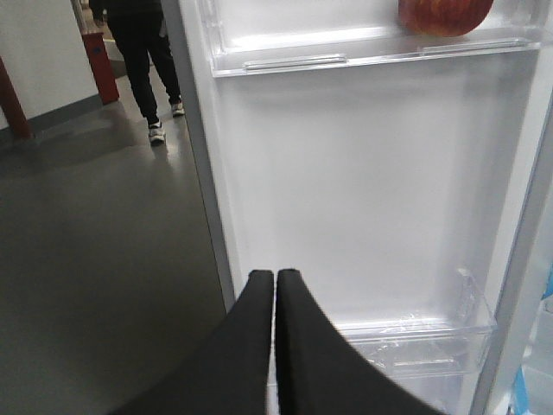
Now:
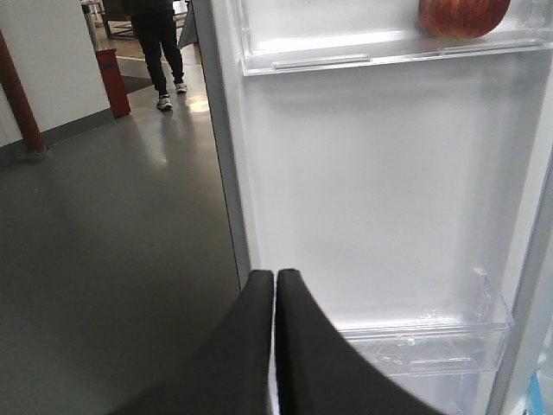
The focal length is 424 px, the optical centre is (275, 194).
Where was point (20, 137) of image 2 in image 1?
[6, 125]
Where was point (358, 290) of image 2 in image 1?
[340, 290]
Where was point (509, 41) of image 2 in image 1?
[493, 41]
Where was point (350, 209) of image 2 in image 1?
[331, 211]
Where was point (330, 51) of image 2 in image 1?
[306, 50]
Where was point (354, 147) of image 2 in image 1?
[335, 148]
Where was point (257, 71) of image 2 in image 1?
[228, 72]
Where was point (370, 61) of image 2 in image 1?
[347, 62]
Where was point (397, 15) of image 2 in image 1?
[376, 11]
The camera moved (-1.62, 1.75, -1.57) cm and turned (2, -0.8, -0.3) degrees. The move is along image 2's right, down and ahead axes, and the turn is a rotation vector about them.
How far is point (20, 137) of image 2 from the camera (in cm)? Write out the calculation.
Match in image 1: (6, 125)
Lens distortion: small
With the camera's turn undone = (6, 125) rotated by (-2, 0.8, 0.3) degrees = (16, 139)
Parallax in x = 16 - 20 = -4 px, too small to triangulate
Estimated depth ≈ 294.8 cm
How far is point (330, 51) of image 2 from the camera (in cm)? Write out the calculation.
Match in image 1: (306, 50)
Lens distortion: small
With the camera's turn undone = (306, 50) rotated by (-2, 0.8, 0.3) degrees = (312, 66)
Parallax in x = 312 - 330 = -18 px
Pixels from centre = 312 - 275 = 37 px
Depth = (focal length · move right - pixels from centre · move ahead) / parallax = (424 · (-1.62) - 37 · (-1.57)) / (-18) = (-686.88 - (-58.09)) / (-18) = -628.79 / (-18) = 34.9 cm
